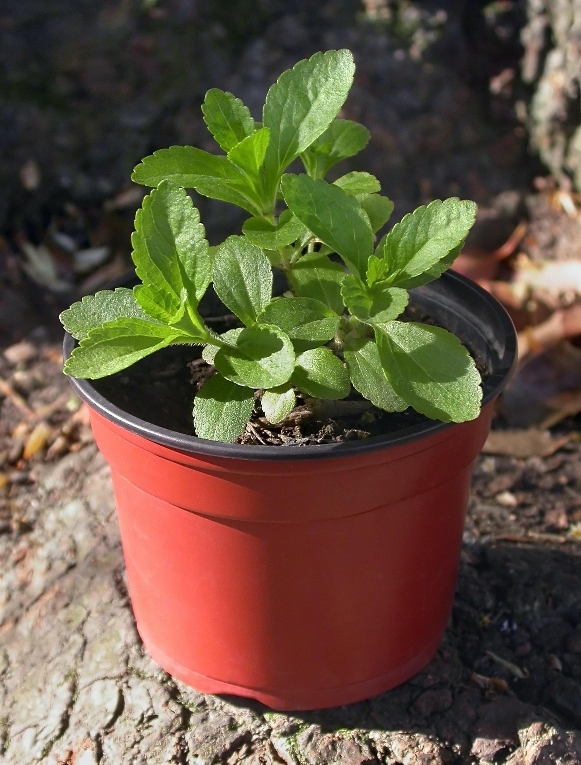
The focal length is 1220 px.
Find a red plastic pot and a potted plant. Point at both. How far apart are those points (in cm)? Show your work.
Red plastic pot: at (300, 540), depth ≈ 35.8 cm
Potted plant: at (309, 349), depth ≈ 34.8 cm
Gap in the image plane ≈ 5.6 cm
Depth gap = 35.8 − 34.8 = 1.0 cm
Distance = √(gap in the image plane² + depth gap²) = √(5.6² + 1.0²) = 5.7 cm
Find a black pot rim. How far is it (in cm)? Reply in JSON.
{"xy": [313, 448], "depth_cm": 33.3}
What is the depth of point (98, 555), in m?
0.479
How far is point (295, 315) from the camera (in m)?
0.344
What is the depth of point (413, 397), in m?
0.332
